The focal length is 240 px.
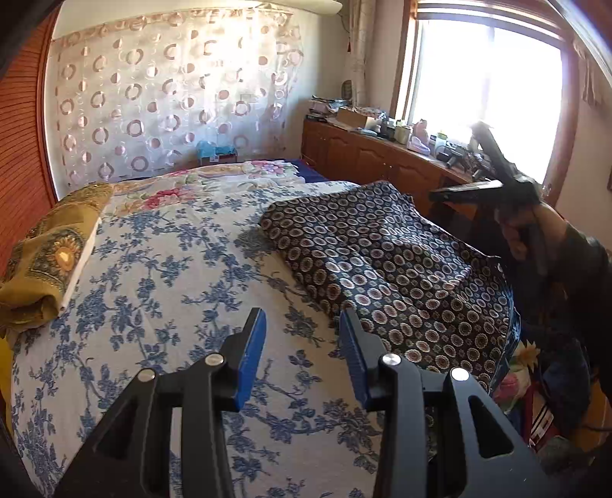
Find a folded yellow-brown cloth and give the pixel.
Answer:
(46, 252)

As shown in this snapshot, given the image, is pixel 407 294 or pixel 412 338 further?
pixel 407 294

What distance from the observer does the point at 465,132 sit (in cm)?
122.5

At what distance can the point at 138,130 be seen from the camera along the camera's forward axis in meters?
1.315

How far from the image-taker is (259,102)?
1694mm

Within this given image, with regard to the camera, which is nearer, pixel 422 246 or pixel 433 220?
pixel 422 246

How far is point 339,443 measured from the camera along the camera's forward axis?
0.414ft

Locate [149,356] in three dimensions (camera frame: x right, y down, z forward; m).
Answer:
(-0.132, 0.087, 0.156)

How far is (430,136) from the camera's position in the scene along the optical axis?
1.331 m

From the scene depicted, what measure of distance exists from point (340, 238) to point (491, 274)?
23.2 centimetres

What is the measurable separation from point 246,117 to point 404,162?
1.359m

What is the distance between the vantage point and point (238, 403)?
6.2 cm

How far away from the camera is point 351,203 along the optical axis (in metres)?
0.348

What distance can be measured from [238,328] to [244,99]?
79.85 inches

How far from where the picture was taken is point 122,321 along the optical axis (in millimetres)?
174

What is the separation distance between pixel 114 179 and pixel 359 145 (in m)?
1.992

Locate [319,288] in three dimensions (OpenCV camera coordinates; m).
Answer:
(0.016, 0.034, 0.234)

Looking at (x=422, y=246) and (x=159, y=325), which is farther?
(x=422, y=246)

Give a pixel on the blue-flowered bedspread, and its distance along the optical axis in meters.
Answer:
(160, 276), 0.231 meters
